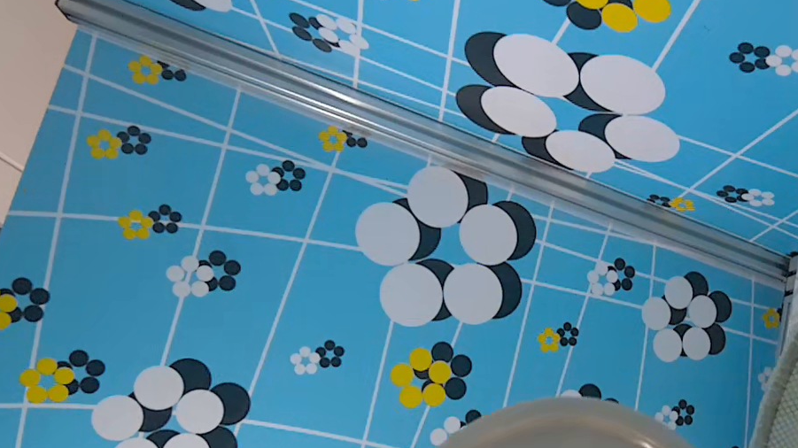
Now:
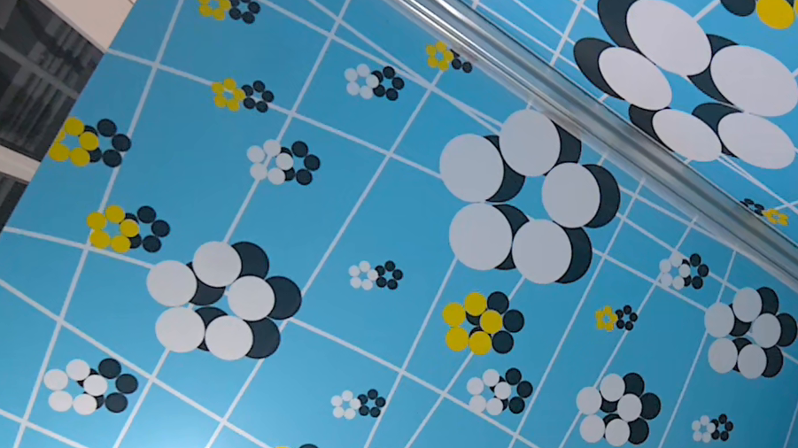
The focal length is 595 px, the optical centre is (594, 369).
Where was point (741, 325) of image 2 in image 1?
[678, 312]
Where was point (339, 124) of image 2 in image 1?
[251, 225]
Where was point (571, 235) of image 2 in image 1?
[497, 271]
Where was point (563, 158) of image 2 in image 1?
[473, 202]
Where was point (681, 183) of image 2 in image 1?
[589, 197]
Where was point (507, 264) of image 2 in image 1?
[443, 314]
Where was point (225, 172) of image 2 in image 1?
[148, 297]
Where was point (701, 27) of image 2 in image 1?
[562, 49]
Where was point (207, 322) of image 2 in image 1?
[161, 446]
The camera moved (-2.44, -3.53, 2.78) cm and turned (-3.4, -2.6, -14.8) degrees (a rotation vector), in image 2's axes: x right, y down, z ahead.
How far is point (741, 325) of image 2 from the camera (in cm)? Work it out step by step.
In image 1: (678, 312)
Lens distortion: small
Without the rotation = (678, 312) rotated by (3.4, 2.6, 14.8) degrees = (723, 303)
Shift in y = 303 - 325 = -22 px
Pixels from centre = 303 - 369 = -66 px
Depth = (focal length × move down - pixels from centre × move ahead) / shift = (595 × (-3.53) - (-66) × 2.78) / (-22) = (-2100.35 - (-183.48)) / (-22) = -1916.87 / (-22) = 87.1 cm
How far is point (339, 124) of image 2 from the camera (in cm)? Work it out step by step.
In image 1: (251, 225)
Lens distortion: small, but non-square pixels can throw off triangulation
Estimated depth ≈ 71.7 cm
